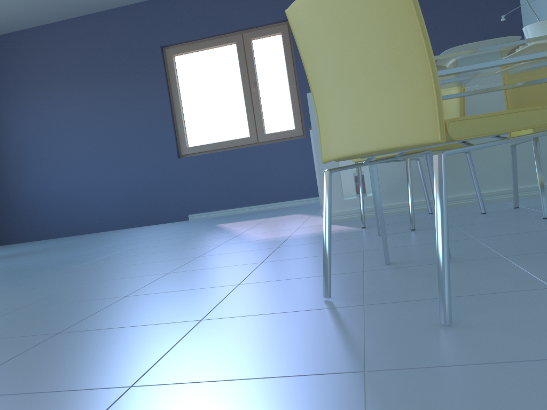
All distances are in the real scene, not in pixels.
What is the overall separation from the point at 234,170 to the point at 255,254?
326 centimetres

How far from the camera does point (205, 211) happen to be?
5.35m

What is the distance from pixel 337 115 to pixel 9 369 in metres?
0.88

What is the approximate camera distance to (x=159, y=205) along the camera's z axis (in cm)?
545

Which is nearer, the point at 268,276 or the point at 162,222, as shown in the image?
the point at 268,276

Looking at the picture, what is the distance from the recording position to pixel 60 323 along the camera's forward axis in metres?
1.31

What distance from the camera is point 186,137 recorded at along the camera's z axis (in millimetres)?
5411

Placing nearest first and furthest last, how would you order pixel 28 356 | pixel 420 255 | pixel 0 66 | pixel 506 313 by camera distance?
pixel 506 313
pixel 28 356
pixel 420 255
pixel 0 66

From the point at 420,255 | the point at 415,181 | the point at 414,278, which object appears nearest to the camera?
the point at 414,278

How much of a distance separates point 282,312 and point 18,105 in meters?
5.70

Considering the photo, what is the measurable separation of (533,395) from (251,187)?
15.4 feet

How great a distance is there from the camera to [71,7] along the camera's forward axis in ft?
17.0

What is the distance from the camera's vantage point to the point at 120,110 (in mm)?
5441

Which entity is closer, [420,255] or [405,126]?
[405,126]

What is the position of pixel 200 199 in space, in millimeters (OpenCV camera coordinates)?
(-829, -57, 5350)

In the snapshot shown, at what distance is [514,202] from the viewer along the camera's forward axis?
7.55ft

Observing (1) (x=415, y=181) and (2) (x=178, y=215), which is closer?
(1) (x=415, y=181)

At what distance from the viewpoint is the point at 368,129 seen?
38.7 inches

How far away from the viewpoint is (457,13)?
4706 millimetres

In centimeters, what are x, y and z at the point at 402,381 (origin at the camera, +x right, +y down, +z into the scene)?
(18, 25, 67)

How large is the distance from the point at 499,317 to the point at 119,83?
17.4 feet

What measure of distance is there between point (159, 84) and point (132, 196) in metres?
1.31

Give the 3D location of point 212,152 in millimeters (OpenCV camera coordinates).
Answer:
(-691, -594, 5349)
